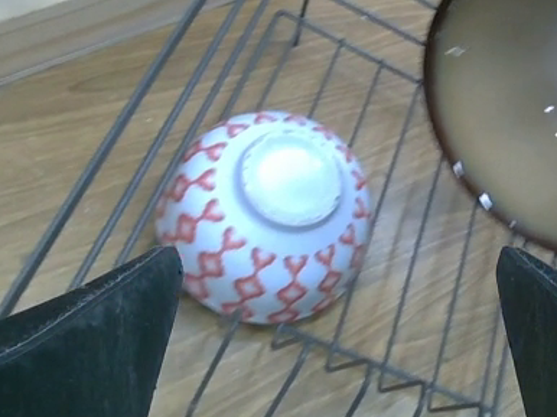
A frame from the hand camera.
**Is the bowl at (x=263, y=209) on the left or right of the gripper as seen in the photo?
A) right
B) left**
B

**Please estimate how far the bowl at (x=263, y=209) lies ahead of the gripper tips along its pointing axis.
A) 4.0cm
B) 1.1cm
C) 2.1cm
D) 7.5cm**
D

